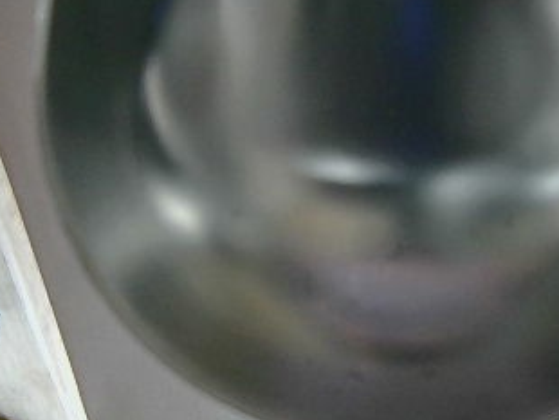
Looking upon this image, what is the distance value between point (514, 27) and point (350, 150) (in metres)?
0.025

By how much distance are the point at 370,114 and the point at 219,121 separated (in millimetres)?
18

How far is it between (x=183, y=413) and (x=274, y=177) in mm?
404

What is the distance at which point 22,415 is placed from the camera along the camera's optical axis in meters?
0.479

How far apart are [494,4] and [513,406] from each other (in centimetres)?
5.0

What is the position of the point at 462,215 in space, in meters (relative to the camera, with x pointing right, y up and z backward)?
(0.022, -0.001, -0.100)

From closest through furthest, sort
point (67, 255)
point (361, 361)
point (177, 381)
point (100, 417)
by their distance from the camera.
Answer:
point (361, 361) < point (67, 255) < point (177, 381) < point (100, 417)

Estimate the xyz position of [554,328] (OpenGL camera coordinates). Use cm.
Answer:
(3.4, -1.5, -10.4)

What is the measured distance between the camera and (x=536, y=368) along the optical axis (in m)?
0.105

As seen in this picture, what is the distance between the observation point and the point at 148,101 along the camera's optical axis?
0.102 metres

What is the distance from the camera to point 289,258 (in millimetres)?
100

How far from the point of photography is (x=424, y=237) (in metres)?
0.100

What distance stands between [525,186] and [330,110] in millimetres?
25

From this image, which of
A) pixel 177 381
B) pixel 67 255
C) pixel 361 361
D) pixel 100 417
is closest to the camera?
pixel 361 361

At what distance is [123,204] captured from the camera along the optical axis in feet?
0.339

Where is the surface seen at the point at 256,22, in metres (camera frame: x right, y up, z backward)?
(-0.003, 0.023, -0.100)

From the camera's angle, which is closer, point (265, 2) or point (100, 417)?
point (265, 2)

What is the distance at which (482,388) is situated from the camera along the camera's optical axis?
99 millimetres

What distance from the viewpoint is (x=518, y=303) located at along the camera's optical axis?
10.0 cm

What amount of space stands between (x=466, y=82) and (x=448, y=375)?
3.5 centimetres

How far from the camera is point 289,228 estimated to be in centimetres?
10.0
